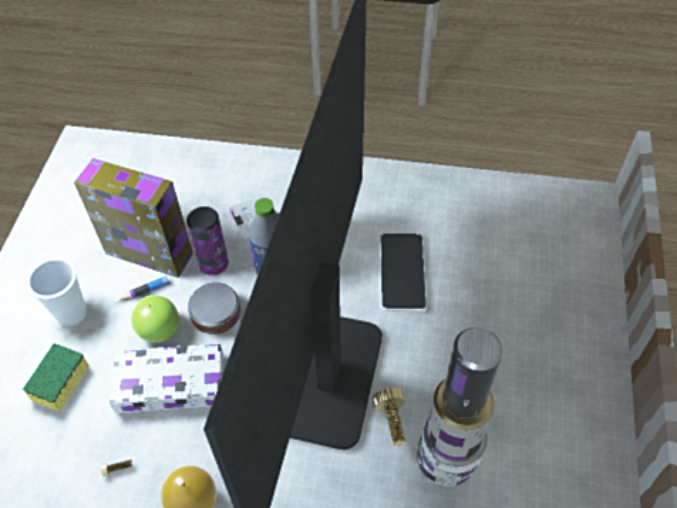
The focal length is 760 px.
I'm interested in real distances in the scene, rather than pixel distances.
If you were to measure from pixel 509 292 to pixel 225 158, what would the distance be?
0.596 metres

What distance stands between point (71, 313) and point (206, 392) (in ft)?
0.903

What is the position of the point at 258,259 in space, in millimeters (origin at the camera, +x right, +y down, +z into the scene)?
(-134, 9, 1262)

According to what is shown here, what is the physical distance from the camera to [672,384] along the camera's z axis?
1.056 metres

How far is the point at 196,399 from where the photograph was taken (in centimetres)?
115.0

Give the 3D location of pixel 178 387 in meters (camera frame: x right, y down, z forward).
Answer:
(-0.244, 0.204, 1.154)

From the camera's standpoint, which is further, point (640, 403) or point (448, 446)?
point (640, 403)

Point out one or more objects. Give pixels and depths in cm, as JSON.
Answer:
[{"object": "monitor", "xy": [302, 309], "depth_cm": 92.8}, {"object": "bolt", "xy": [391, 407], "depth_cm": 113.9}, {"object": "phone", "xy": [403, 272], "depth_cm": 130.7}, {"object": "can", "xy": [208, 239], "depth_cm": 123.0}]

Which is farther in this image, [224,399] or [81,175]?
[81,175]

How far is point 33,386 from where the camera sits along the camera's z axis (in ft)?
3.789

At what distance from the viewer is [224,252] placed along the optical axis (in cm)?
128.7

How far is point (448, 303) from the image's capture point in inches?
50.40

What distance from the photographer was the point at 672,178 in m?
2.517

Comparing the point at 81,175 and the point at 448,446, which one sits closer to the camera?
the point at 448,446

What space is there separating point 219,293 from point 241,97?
5.429 ft

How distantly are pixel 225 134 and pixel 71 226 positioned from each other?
133.6 centimetres

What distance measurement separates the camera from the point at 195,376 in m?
1.165

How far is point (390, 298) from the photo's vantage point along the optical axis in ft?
4.192
